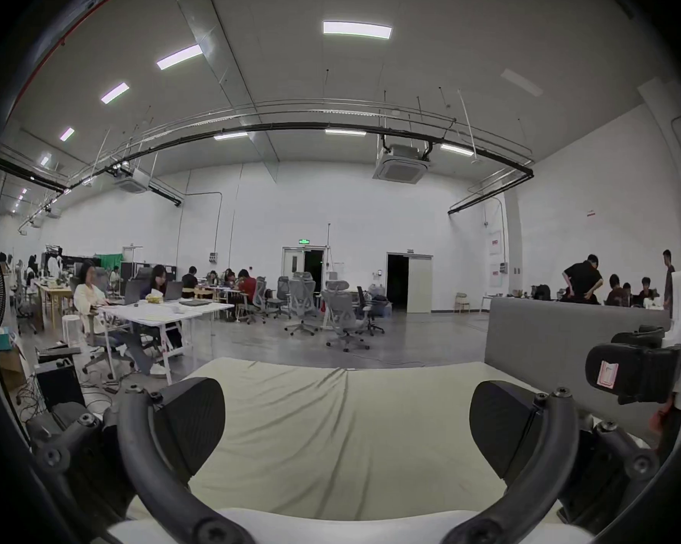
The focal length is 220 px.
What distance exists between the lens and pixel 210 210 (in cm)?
640.9

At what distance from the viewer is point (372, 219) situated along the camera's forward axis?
679.4 centimetres

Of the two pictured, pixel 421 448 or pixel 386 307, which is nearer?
pixel 421 448

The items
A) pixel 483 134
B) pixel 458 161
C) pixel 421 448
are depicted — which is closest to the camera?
pixel 421 448

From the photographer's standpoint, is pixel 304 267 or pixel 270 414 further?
pixel 304 267

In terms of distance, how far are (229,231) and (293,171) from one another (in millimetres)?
2875

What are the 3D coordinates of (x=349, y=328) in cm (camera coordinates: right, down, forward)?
(12.8, 83.0, 310.9)

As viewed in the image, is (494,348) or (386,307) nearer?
(494,348)

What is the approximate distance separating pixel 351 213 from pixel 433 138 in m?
3.782

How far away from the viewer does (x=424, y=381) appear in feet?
3.707

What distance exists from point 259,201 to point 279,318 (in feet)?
12.752

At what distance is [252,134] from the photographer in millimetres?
4586

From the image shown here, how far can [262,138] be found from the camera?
5.091 m

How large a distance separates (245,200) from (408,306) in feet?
20.897

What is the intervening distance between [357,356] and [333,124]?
12.653ft

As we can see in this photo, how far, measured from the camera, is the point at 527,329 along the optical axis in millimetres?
979

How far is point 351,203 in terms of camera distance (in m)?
6.763

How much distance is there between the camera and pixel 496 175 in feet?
17.951

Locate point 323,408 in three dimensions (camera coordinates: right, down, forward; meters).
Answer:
(-0.084, 0.616, 0.859)

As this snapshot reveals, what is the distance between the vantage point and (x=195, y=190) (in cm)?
634.6

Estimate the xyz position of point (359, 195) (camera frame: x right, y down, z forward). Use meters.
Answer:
(0.601, -2.490, 6.774)

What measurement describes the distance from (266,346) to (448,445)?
118.35 inches

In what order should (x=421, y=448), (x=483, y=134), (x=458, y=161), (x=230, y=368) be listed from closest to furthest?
(x=421, y=448) → (x=230, y=368) → (x=483, y=134) → (x=458, y=161)
